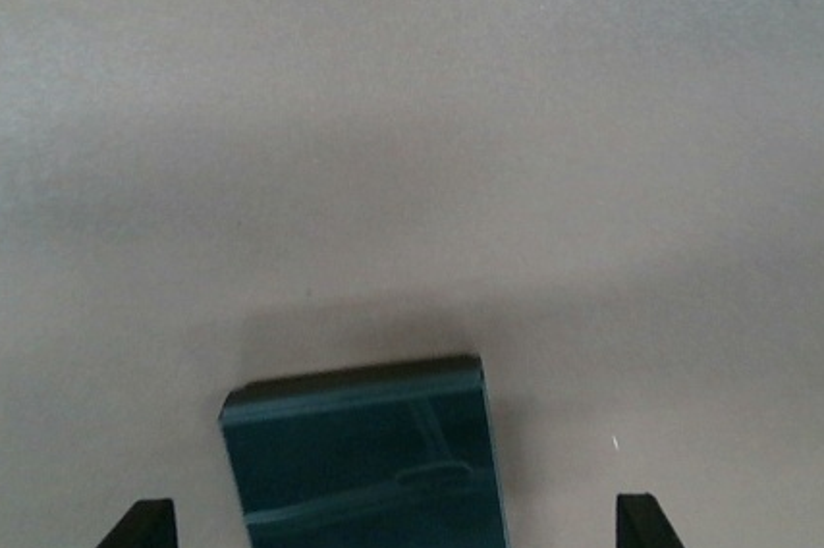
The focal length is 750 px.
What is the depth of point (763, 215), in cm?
19.9
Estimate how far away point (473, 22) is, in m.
0.187
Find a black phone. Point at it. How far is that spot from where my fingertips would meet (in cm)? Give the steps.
Where the fingertips would meet: at (397, 510), depth ≈ 16.4 cm
Black phone: at (369, 506), depth ≈ 20.1 cm
Forward = object depth - fingertip depth = 20.1 - 16.4 = 3.7 cm
Right of the fingertips ≈ -1.0 cm
Down from the fingertips ≈ 1.2 cm
Total distance = √(forward² + right² + down²) = √(3.7² + (-1.0)² + 1.2²) = 4.0 cm
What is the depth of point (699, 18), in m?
0.187
